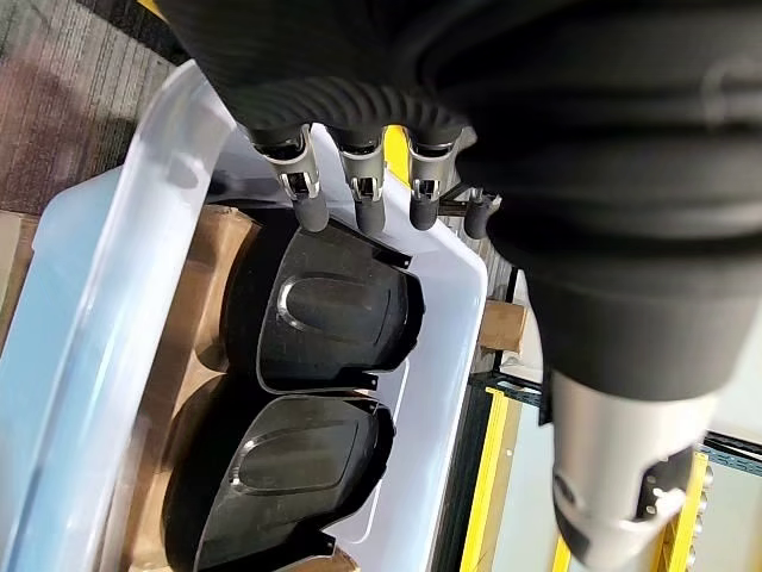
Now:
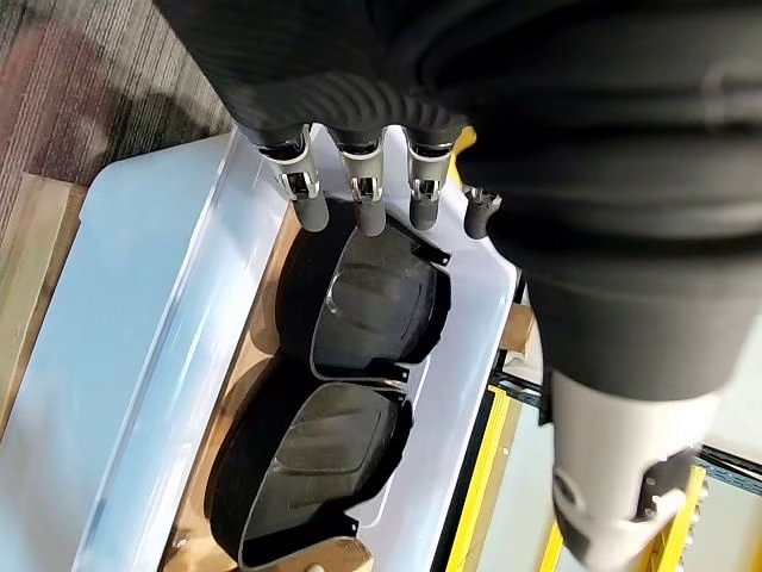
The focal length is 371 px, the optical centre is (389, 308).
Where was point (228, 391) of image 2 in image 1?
[175, 413]
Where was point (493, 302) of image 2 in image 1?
[467, 303]
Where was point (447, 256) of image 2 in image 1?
[407, 259]
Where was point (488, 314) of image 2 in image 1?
[464, 314]
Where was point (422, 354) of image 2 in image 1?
[397, 360]
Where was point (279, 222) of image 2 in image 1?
[191, 231]
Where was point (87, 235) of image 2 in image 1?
[40, 265]
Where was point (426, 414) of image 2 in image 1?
[409, 420]
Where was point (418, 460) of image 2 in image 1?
[405, 469]
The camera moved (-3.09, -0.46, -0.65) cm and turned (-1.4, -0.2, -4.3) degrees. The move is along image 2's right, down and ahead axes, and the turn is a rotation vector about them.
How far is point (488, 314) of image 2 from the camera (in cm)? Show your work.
Match in image 1: (464, 314)
Lens distortion: small
Without the rotation = (464, 314) rotated by (1.4, 0.2, 4.3) degrees = (465, 311)
Shift in x = 465 - 488 = -23 px
Pixels from centre = 465 - 389 = 76 px
Depth = (focal length · move right - pixels from centre · move ahead) / shift = (371 · (-3.09) - 76 · (-0.65)) / (-23) = (-1146.39 - (-49.4)) / (-23) = -1096.99 / (-23) = 47.7 cm
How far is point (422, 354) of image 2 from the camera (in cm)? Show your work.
Match in image 1: (397, 360)
Lens distortion: small
Without the rotation = (397, 360) rotated by (1.4, 0.2, 4.3) degrees = (395, 351)
Shift in x = 395 - 422 = -27 px
Pixels from centre = 395 - 389 = 6 px
Depth = (focal length · move right - pixels from centre · move ahead) / shift = (371 · (-3.09) - 6 · (-0.65)) / (-27) = (-1146.39 - (-3.9)) / (-27) = -1142.49 / (-27) = 42.3 cm
